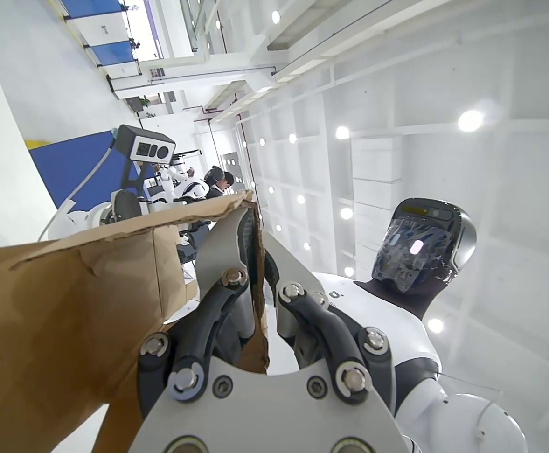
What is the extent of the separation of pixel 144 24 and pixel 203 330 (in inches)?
293.05

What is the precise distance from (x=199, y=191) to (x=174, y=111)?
20.092ft

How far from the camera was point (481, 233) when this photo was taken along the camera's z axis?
3863 mm

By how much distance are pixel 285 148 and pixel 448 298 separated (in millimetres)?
6156

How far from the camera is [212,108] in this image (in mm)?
7858

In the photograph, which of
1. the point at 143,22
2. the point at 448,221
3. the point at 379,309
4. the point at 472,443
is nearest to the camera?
the point at 472,443

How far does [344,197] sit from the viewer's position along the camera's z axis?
260.91 inches

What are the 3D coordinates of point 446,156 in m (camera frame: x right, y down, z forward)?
(3.384, -1.374, 4.337)

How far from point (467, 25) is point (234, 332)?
5.75 metres

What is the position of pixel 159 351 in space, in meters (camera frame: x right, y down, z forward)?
(-0.037, 0.040, 0.068)

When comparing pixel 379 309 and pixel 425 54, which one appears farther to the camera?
pixel 425 54

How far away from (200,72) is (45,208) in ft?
22.19

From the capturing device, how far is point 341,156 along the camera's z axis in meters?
6.45

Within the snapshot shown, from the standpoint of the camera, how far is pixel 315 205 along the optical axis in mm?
7350

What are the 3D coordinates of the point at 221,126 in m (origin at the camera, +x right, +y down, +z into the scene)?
(-1.900, -3.600, 8.033)

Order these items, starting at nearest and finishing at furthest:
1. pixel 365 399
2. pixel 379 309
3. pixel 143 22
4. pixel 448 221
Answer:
1. pixel 365 399
2. pixel 379 309
3. pixel 448 221
4. pixel 143 22

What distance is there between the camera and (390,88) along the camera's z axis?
4831 millimetres

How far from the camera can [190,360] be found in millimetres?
60

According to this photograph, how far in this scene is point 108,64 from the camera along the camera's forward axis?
4.69 m

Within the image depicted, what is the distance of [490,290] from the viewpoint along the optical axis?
382.5 cm

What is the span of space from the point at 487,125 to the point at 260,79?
5484mm

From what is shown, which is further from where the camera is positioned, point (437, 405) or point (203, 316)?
point (437, 405)
